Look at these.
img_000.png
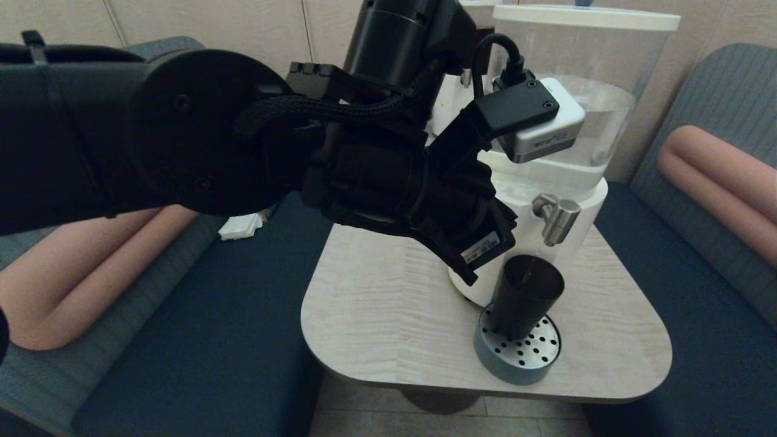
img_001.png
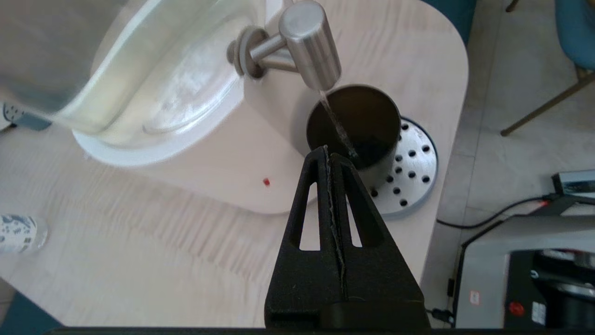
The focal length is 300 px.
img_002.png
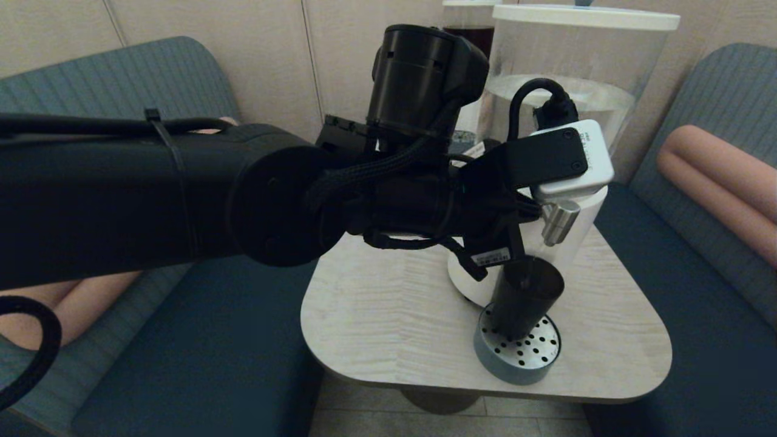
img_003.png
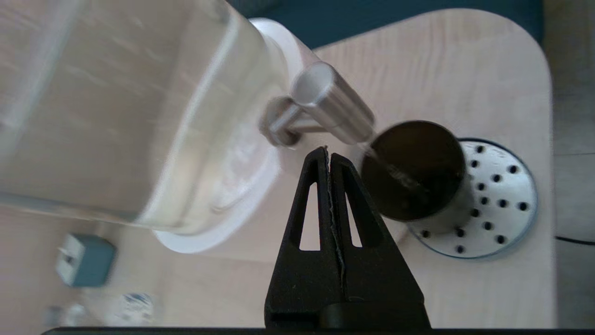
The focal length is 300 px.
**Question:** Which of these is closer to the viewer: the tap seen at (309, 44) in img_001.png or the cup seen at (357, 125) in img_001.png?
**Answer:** tap

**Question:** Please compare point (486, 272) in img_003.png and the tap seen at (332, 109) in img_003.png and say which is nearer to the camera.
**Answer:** tap seen at (332, 109) in img_003.png

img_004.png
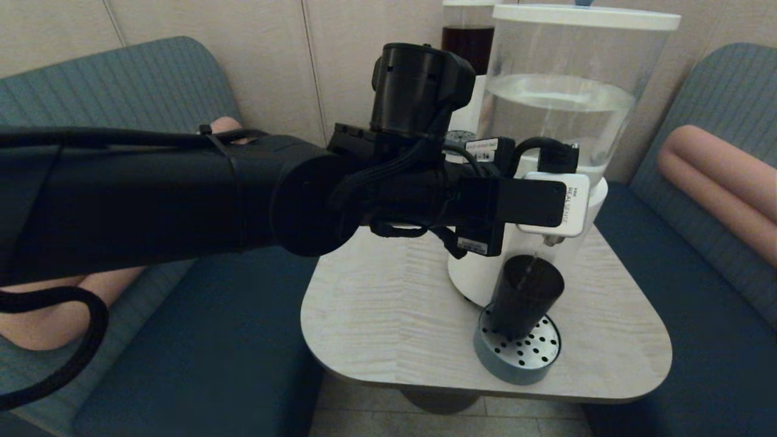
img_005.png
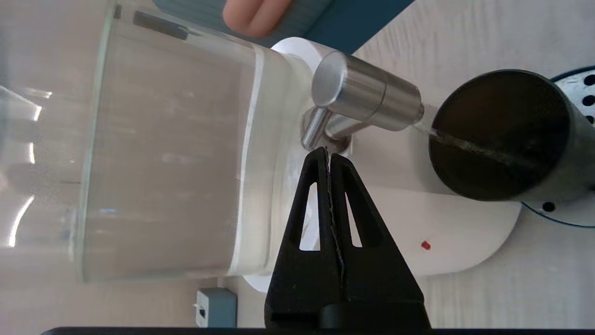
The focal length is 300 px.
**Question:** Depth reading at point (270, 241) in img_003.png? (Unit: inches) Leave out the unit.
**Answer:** 9.2

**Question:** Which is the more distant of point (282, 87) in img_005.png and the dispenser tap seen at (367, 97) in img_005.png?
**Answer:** point (282, 87) in img_005.png

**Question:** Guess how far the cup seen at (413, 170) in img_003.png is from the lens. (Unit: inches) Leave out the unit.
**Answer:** 9.9

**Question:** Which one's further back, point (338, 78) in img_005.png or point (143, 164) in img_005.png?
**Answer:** point (143, 164) in img_005.png

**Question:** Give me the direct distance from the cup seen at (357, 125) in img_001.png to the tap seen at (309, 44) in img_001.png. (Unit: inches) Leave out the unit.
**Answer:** 4.9

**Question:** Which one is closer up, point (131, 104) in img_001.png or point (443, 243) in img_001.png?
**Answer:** point (131, 104) in img_001.png

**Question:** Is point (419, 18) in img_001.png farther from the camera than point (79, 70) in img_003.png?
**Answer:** yes

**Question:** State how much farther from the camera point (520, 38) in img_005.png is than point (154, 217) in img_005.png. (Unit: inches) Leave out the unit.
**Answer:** 5.7

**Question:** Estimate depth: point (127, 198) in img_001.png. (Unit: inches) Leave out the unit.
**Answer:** 21.2

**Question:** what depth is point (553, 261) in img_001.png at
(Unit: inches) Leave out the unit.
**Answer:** 28.8

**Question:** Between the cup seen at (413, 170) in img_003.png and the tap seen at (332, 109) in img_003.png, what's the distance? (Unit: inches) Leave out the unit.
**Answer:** 5.0

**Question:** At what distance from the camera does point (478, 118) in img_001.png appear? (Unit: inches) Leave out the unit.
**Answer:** 42.5

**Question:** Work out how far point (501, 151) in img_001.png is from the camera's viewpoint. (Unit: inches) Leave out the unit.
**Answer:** 40.4

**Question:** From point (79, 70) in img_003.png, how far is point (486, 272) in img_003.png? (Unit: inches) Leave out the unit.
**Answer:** 14.4

